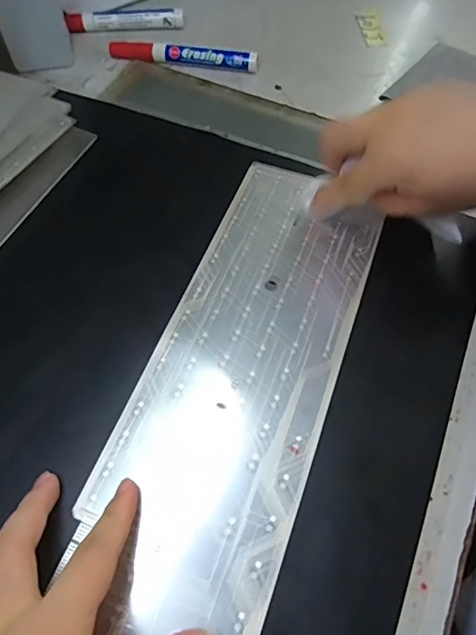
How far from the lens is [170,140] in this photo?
39.9 cm

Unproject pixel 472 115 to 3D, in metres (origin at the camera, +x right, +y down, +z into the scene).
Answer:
(0.136, -0.117, 0.273)

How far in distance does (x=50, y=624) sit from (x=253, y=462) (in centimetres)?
12.0

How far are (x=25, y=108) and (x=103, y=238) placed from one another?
13.3 centimetres

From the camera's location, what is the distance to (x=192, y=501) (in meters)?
0.252

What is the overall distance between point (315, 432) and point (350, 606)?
3.36 inches

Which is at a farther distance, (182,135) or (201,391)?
(182,135)

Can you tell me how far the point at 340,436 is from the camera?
26.8 centimetres

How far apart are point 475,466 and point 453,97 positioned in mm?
214

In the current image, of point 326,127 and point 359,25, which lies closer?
point 326,127

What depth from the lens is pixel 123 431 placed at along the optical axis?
0.271m

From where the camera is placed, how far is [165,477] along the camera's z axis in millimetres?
258

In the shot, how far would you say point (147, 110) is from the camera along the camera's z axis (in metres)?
0.417

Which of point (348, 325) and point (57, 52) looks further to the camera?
point (57, 52)

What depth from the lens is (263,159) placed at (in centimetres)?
38.3

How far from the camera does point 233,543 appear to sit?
0.241 meters

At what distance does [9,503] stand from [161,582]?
0.089 metres

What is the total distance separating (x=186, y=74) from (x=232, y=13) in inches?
4.24

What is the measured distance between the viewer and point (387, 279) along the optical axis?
327mm

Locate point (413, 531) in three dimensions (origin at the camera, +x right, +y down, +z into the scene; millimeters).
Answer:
(89, 108, 238)

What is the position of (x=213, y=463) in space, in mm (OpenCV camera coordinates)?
(-13, 81, 261)

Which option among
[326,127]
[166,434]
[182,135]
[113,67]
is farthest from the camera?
[113,67]

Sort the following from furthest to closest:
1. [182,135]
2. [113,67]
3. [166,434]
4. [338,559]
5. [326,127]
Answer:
[113,67], [182,135], [326,127], [166,434], [338,559]
